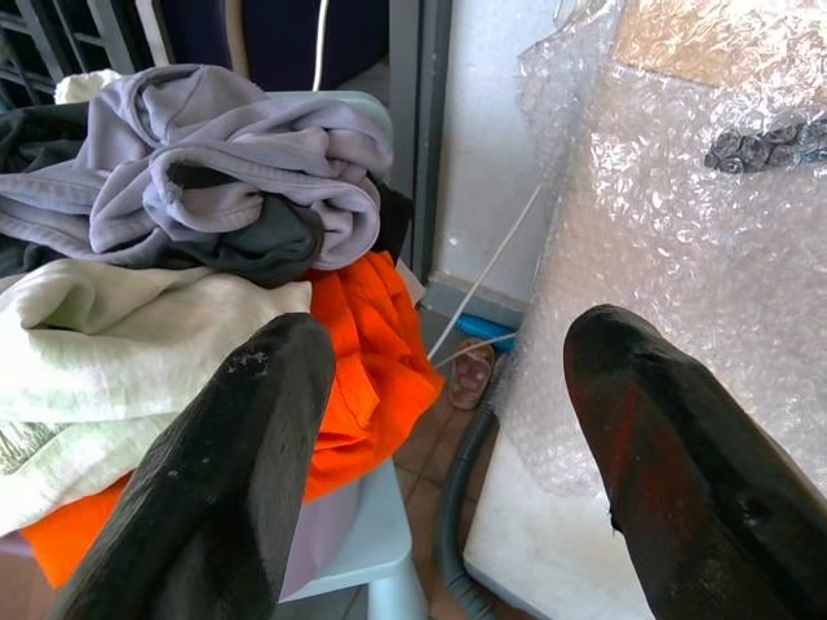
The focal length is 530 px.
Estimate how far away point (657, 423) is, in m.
0.070
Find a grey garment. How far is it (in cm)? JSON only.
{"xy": [110, 206], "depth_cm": 29.1}
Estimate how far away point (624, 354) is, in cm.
8.2
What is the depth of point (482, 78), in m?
0.858
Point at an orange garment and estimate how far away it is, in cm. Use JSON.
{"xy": [385, 381], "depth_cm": 33.2}
